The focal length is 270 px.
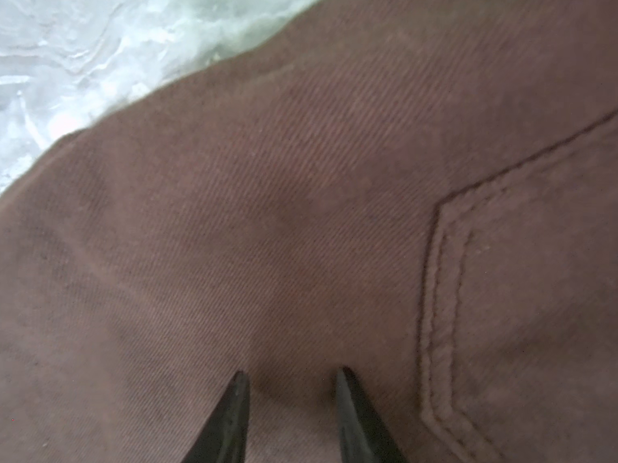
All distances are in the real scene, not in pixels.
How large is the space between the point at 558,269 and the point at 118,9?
186 mm

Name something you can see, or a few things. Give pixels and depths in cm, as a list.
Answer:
- stitched pocket [553,307]: 8.6 cm

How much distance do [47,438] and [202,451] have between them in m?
0.114

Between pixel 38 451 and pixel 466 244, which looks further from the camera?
pixel 38 451

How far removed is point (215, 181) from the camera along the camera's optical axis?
88mm

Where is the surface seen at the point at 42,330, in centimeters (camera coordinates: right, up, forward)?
(-11.3, -3.9, 10.9)

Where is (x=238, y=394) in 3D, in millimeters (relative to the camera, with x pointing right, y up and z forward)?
(-21, -45, 79)

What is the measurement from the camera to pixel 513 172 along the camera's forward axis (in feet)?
0.272

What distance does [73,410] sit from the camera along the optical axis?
0.111m

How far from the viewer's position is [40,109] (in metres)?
0.121

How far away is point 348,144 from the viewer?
0.277 ft

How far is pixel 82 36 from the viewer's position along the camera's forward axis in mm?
116

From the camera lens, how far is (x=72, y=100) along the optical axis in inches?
4.63

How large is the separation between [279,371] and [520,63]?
0.113 metres

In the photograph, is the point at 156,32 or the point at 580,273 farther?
the point at 156,32

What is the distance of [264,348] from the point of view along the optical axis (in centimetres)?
9.6

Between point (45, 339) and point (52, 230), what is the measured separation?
46 mm
